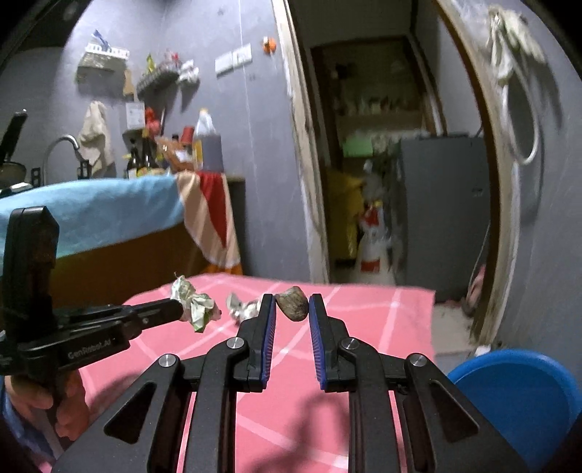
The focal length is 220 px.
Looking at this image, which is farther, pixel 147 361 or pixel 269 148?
pixel 269 148

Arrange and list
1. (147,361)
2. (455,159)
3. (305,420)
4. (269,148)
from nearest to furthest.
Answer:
1. (305,420)
2. (147,361)
3. (269,148)
4. (455,159)

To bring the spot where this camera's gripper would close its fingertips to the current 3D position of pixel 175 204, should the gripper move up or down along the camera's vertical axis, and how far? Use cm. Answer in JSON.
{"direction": "up", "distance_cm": 12.6}

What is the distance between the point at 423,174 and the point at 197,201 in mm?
913

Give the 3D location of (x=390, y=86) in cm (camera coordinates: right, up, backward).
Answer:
(87.8, 135.8, -143.9)

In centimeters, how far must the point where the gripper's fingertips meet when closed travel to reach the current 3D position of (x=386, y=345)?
12.6

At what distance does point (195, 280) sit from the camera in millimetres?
426

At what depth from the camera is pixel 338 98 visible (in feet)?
5.364

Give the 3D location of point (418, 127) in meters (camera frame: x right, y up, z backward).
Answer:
(1.092, 0.974, -1.469)

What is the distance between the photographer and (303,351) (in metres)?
0.223

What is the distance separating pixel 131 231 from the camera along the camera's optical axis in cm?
36.0

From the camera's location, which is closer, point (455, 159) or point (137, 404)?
point (137, 404)

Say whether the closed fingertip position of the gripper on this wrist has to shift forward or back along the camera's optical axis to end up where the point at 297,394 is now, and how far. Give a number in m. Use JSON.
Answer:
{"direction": "forward", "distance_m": 0.028}

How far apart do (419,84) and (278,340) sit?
2.102 m

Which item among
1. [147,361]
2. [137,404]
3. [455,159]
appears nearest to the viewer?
[137,404]

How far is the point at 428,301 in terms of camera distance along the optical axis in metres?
0.268

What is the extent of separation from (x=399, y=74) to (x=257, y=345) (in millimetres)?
2209

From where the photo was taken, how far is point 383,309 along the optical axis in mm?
252

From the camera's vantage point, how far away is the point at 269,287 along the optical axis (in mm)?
393

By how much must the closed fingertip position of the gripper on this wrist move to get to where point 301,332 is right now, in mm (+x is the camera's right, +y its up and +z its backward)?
(15, -74, -132)

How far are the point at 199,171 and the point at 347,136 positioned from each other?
1493 millimetres

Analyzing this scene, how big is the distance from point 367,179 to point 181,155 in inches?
50.70

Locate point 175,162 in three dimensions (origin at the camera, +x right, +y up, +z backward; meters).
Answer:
(-0.385, 0.273, -0.657)

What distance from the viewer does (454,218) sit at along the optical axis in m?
0.832

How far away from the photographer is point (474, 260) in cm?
82.8

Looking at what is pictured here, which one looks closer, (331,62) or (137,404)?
(137,404)

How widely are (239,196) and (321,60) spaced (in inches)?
69.13
